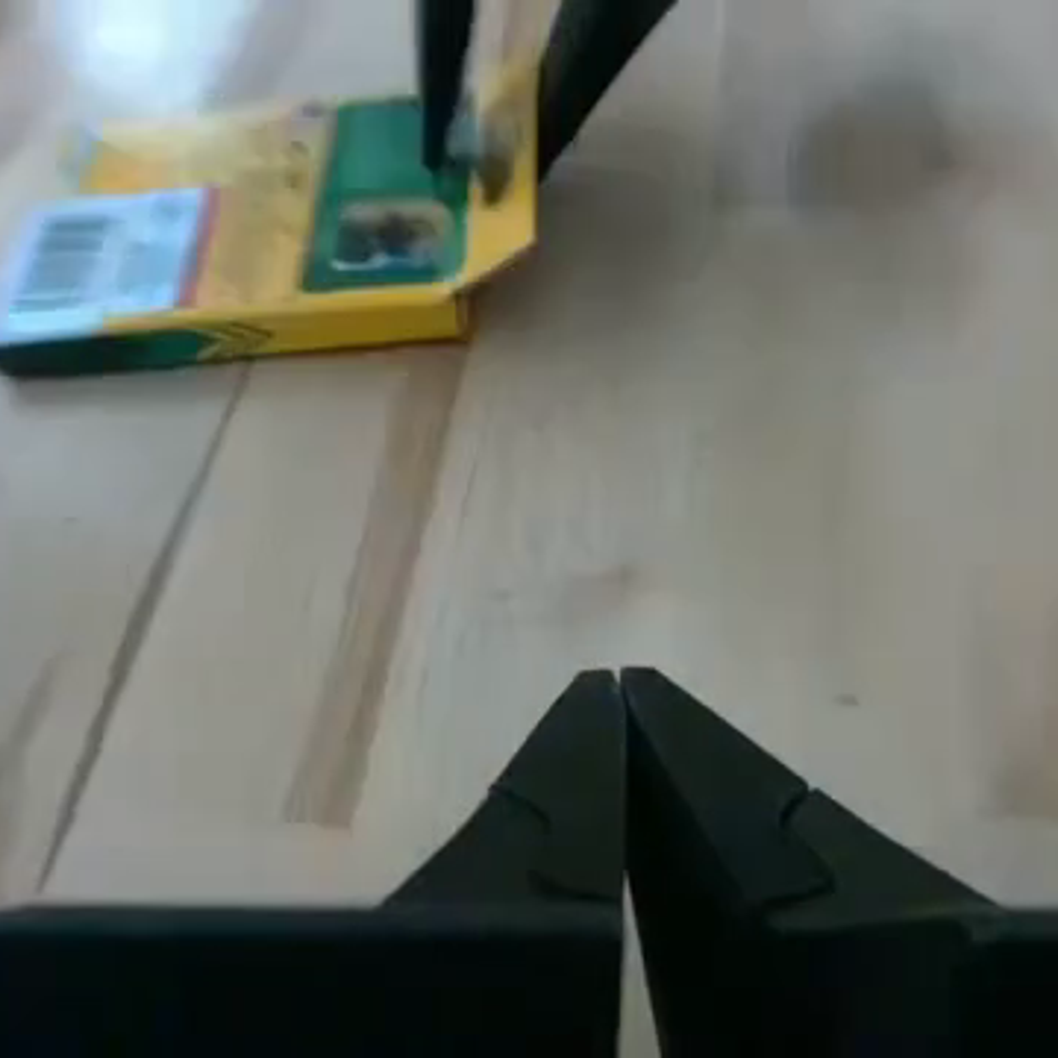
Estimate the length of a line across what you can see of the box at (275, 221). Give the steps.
Physical size ~ 11.0 cm
Endpoints: (12, 247), (535, 196)
Size in pixels = sqrt((535 - 12)**2 + (247 - 196)**2) = 525 px
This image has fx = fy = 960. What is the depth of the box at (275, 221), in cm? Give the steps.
Depth = focal length * physical size / size in pixels = 960 * 11.0 / 525 = 20.1 cm
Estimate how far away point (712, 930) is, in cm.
7.0
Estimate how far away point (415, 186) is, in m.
0.19
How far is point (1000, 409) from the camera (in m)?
0.16
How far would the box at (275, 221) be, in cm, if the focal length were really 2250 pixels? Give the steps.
Depth = focal length * physical size / size in pixels = 2250 * 11.0 / 525 = 47.1 cm
